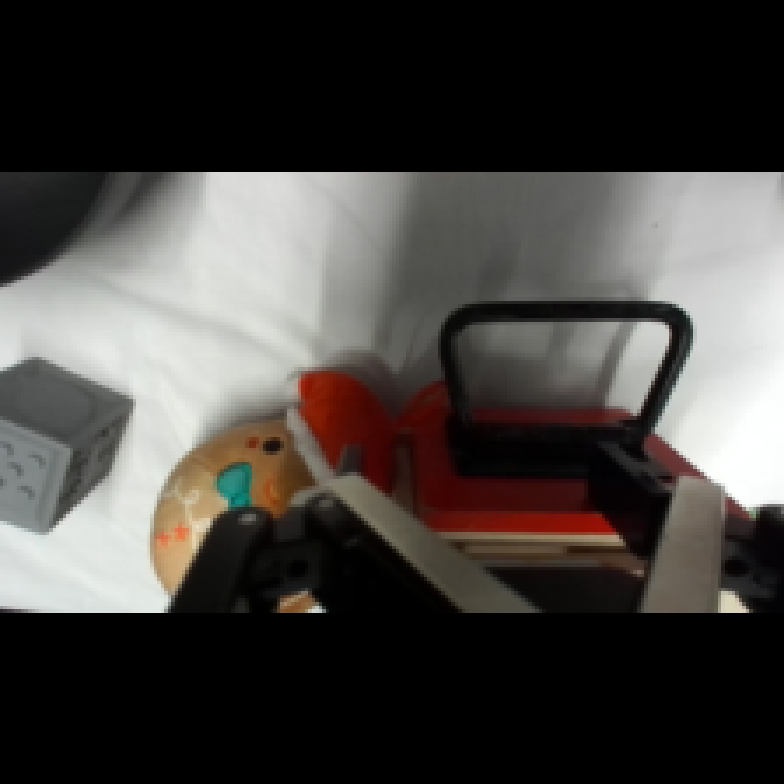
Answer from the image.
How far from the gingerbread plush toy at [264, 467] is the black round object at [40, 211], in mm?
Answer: Roughly 156 mm.
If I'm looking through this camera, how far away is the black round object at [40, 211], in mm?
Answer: Roughly 192 mm.
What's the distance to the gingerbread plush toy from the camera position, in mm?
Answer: Roughly 176 mm.
